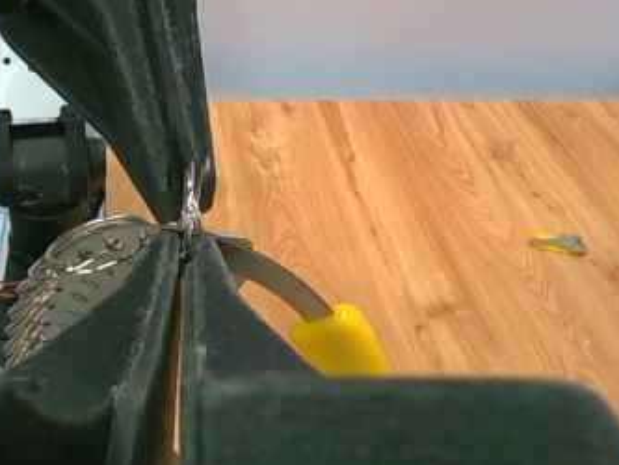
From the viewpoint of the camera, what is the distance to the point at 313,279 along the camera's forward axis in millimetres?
644

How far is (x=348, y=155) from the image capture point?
787mm

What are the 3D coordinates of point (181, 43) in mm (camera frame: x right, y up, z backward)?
(-27, 40, -147)

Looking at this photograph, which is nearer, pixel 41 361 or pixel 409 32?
pixel 41 361

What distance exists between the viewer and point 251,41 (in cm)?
85.2

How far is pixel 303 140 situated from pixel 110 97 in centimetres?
63.8

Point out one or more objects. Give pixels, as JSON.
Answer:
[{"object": "yellow-headed key", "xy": [339, 341]}]

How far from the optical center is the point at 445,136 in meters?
0.837

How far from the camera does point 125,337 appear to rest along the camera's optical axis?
0.090 m

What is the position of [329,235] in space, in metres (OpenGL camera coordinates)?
(0.017, -0.001, -0.690)

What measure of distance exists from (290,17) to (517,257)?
0.373m

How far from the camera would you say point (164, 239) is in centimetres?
13.9

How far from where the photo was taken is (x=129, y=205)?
663 millimetres

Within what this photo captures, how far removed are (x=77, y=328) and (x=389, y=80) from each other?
2.865ft

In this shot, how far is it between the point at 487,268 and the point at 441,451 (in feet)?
2.211

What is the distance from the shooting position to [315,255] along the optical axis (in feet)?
2.185

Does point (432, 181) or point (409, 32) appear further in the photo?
point (409, 32)

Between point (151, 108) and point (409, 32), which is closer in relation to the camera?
point (151, 108)
